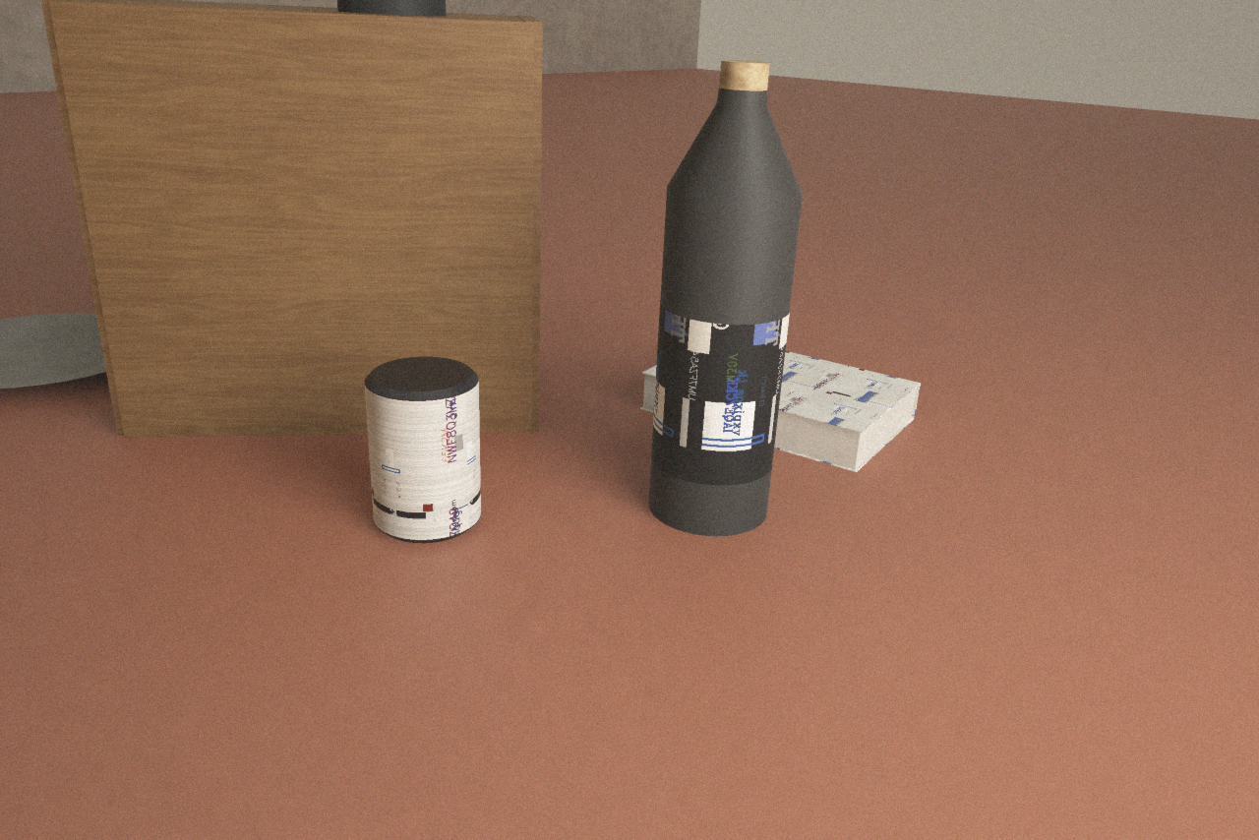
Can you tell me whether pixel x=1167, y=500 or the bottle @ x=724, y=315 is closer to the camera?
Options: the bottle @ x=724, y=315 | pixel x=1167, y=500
the bottle @ x=724, y=315
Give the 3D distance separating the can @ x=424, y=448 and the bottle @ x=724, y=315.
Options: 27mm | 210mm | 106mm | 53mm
210mm
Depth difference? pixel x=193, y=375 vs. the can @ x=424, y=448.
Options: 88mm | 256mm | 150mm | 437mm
150mm
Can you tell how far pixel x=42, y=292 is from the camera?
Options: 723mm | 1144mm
1144mm
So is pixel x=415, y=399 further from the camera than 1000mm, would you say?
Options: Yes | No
No
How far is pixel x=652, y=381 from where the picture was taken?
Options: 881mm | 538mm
881mm
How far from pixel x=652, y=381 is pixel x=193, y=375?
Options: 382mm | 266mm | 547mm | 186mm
382mm
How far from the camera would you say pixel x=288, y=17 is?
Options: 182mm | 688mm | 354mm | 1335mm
688mm
